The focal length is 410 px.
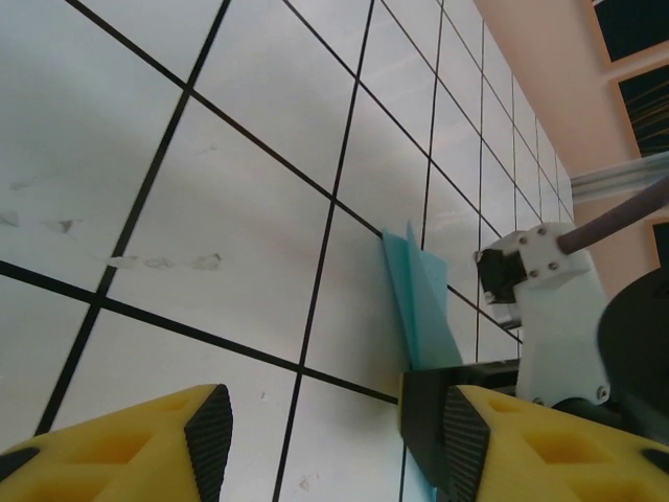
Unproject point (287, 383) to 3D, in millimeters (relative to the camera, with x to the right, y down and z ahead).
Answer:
(-21, 62, 199)

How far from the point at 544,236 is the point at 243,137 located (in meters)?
0.145

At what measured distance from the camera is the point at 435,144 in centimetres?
36.6

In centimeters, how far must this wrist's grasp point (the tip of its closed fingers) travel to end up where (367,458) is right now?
16.0

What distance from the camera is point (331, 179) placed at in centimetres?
25.0

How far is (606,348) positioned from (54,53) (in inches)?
7.66

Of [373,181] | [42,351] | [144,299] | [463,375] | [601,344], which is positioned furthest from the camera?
[373,181]

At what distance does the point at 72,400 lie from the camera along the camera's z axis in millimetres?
132

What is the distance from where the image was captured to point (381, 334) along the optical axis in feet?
0.853

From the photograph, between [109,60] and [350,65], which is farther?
[350,65]

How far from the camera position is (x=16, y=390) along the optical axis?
122 mm

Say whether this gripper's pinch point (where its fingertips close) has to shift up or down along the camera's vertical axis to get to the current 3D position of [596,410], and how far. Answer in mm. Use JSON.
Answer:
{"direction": "down", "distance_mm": 28}

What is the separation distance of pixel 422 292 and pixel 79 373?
212 millimetres

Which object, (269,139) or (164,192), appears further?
(269,139)

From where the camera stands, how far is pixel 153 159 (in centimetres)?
16.6

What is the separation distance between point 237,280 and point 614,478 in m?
0.154

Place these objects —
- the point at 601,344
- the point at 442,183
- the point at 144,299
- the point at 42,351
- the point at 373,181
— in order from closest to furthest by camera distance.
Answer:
the point at 601,344, the point at 42,351, the point at 144,299, the point at 373,181, the point at 442,183

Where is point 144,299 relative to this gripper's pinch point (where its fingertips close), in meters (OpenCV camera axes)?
(-0.072, -0.017, 0.061)

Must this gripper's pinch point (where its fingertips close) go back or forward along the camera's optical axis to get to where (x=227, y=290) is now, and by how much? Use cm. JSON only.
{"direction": "forward", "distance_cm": 8.8}

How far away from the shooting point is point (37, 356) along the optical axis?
127 millimetres

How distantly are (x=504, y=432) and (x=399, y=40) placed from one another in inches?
13.83

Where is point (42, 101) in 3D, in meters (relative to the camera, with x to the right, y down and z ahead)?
(-0.099, -0.052, 0.140)

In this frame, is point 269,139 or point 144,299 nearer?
point 144,299

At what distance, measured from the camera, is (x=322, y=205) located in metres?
0.239

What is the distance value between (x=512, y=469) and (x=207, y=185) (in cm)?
16.0

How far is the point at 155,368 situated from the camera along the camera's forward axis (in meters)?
0.153

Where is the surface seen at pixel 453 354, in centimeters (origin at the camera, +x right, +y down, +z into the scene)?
(7.7, 6.4, 26.5)
